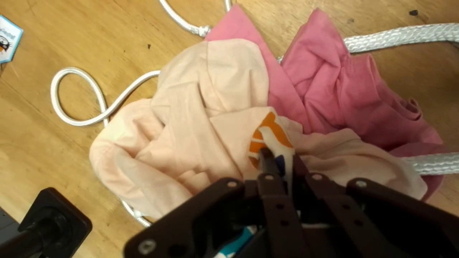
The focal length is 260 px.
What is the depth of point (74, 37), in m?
0.28
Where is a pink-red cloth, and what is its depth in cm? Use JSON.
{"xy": [330, 92], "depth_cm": 21.7}
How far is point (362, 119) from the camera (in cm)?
20.7
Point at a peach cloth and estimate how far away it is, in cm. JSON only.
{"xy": [171, 145], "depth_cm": 21.5}
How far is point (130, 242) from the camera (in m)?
0.09
